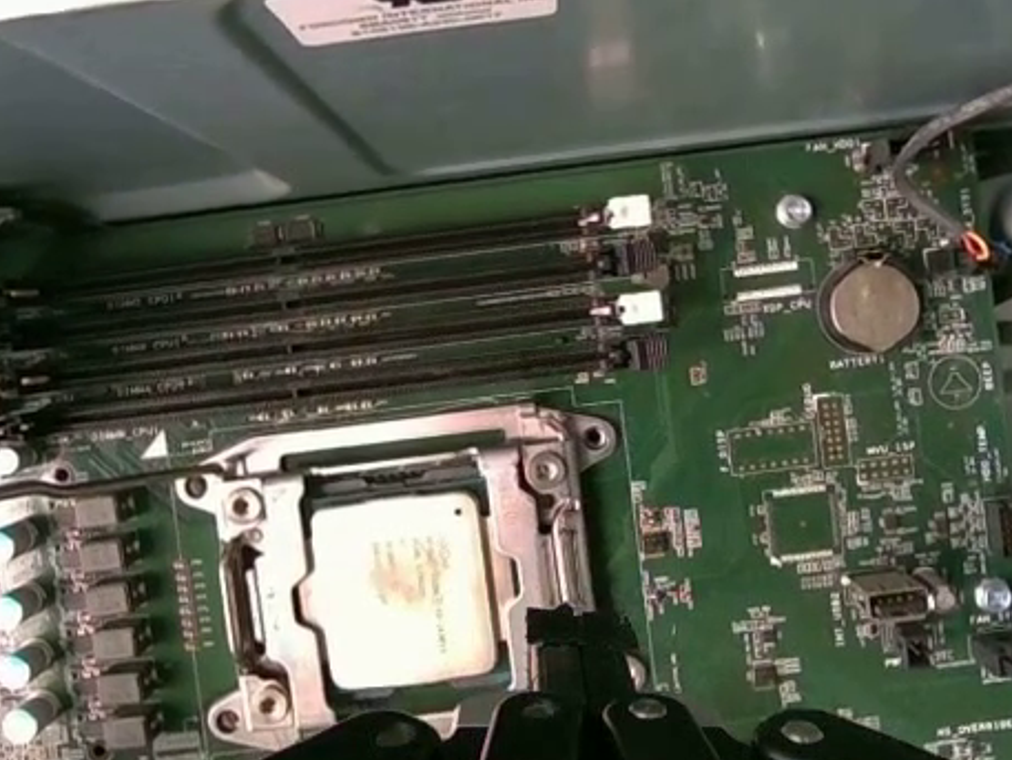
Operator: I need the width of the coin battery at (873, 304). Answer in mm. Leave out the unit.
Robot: 23
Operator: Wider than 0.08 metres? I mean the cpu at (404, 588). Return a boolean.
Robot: false
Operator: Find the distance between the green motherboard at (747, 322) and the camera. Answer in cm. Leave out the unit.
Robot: 20.4
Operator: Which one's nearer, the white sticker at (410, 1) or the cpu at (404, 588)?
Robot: white sticker
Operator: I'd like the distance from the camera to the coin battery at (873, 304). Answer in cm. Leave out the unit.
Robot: 19.7
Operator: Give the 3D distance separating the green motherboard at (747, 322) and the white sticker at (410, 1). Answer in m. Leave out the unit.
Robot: 0.133
